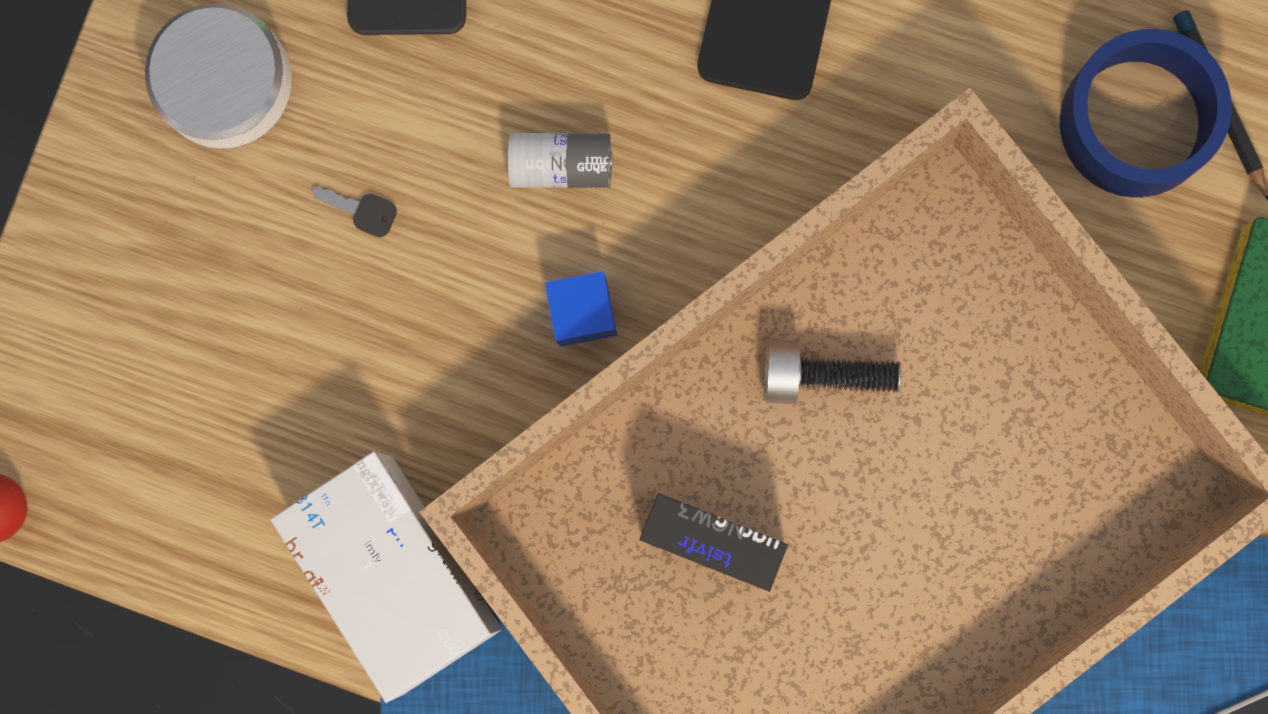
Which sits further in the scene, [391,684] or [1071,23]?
[1071,23]

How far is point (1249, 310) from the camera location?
1207 millimetres

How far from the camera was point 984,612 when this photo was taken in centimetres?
122.3

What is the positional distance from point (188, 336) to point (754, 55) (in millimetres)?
389

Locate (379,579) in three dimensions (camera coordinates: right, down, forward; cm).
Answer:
(-14.6, 12.8, 117.4)

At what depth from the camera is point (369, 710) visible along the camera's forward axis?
186.8cm

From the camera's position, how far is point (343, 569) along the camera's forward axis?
1.175 meters

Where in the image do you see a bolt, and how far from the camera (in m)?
(798,372), 1.203 m

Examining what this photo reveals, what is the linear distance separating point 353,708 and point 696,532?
2.598 ft

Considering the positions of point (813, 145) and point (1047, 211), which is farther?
point (813, 145)

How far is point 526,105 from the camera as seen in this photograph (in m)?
1.270

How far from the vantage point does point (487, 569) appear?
1.166 metres

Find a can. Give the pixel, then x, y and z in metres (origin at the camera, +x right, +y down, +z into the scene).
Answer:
[218, 75], at (-0.252, -0.171, 1.243)

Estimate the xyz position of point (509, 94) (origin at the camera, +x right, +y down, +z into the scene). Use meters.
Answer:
(-0.077, -0.163, 1.271)

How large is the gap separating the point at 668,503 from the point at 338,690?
2.597 ft

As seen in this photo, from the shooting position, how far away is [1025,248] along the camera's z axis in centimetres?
124.3

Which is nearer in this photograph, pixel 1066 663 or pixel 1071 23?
pixel 1066 663

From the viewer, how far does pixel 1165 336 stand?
3.815ft

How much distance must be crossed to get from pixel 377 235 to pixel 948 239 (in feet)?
1.149
